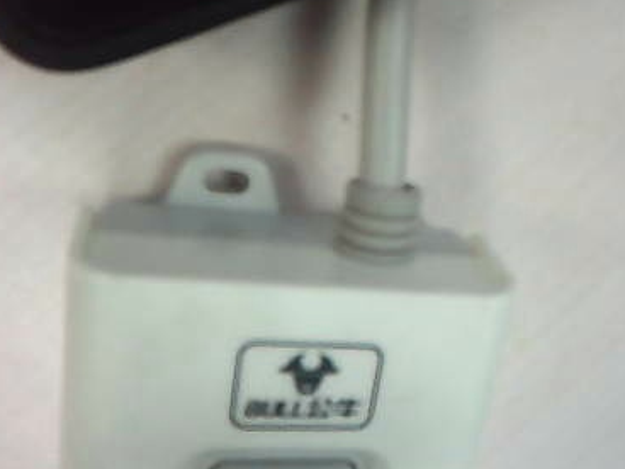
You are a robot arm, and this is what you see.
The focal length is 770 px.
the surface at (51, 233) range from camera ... 0.123 m.
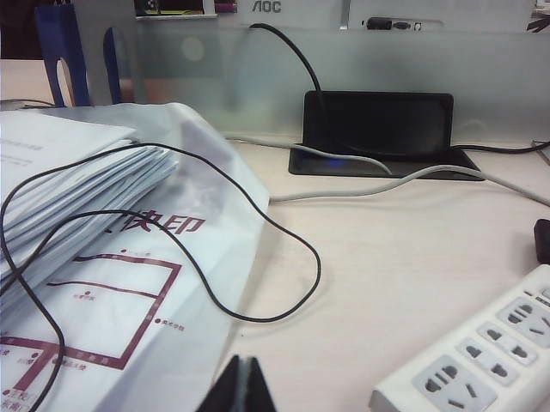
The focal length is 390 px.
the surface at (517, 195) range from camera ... 0.485 m.
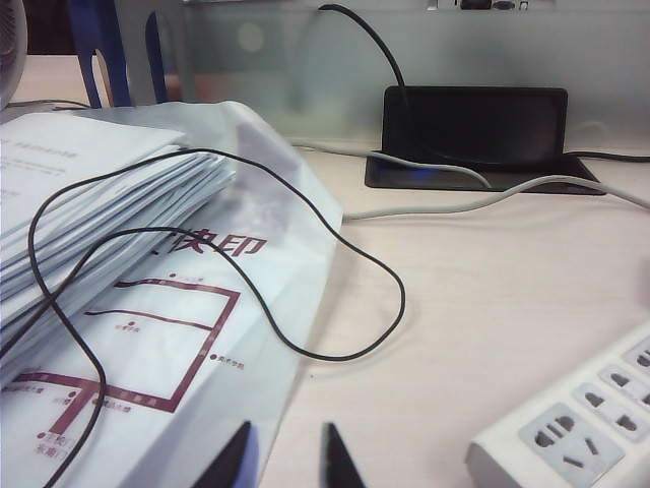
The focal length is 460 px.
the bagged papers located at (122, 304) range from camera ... 0.307 m.
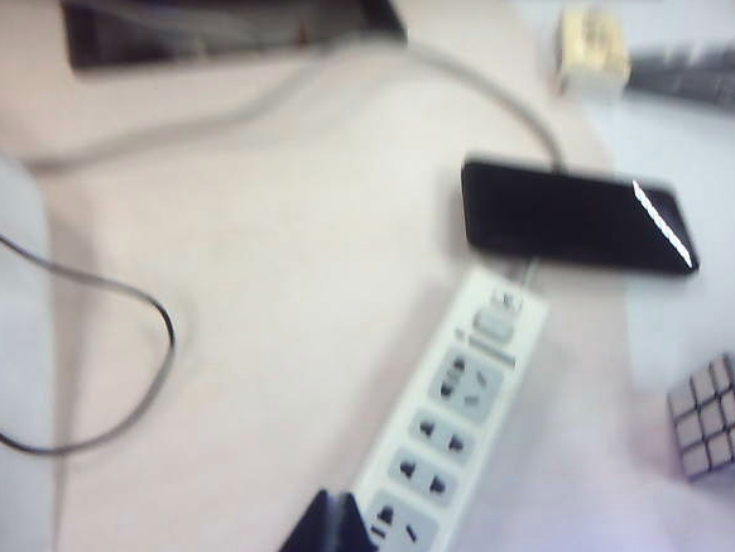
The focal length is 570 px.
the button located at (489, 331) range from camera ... 0.328 m.
